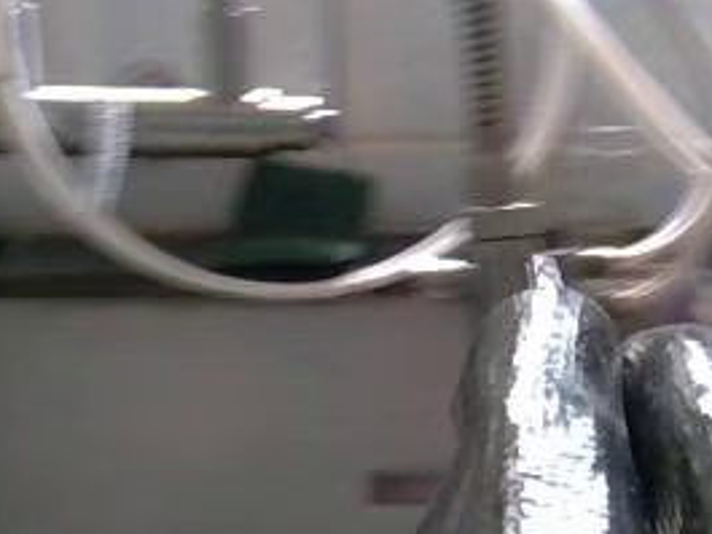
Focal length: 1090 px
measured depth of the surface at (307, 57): 50 cm
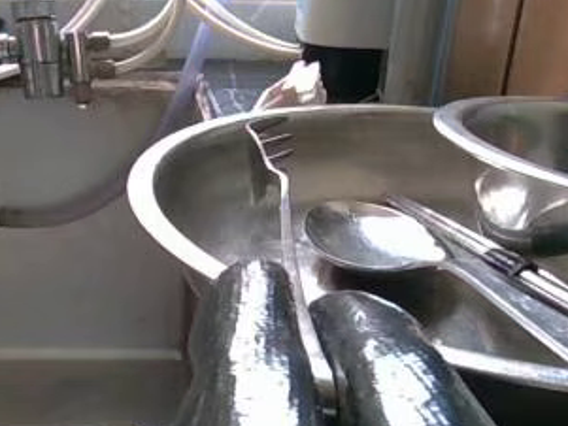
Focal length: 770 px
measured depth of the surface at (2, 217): 57 cm
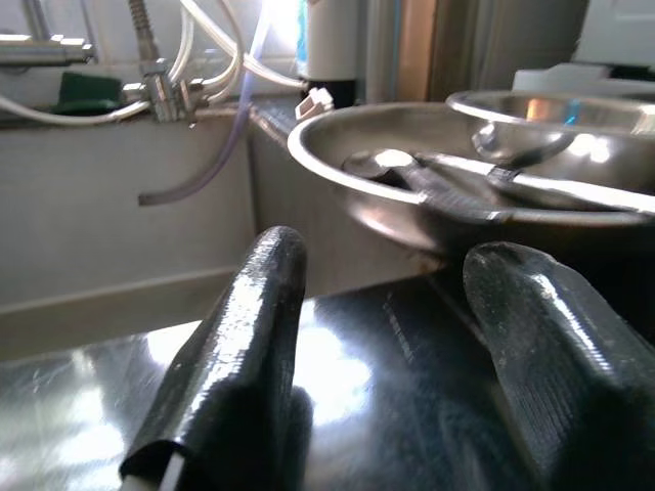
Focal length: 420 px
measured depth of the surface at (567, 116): 24 cm
